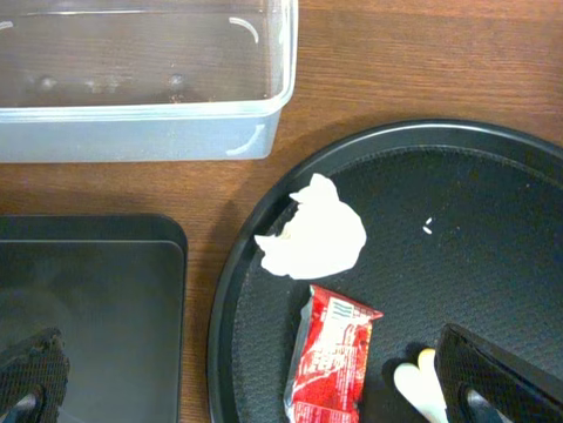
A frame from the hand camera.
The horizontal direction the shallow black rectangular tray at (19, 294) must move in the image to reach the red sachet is right.
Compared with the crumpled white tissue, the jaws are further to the left in the image.
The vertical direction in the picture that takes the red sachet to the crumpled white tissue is up.
